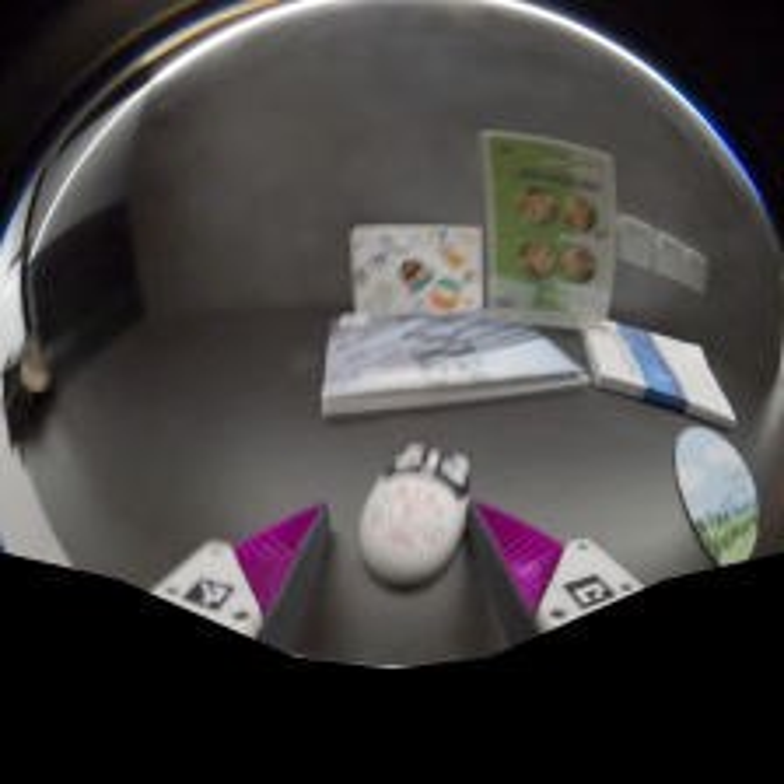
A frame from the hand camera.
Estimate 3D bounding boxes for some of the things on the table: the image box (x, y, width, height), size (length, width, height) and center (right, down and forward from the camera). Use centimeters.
white computer mouse: [360, 444, 109, 140], [9.8, 5.9, 3.5], [1.7, 7.7, 18.3] cm

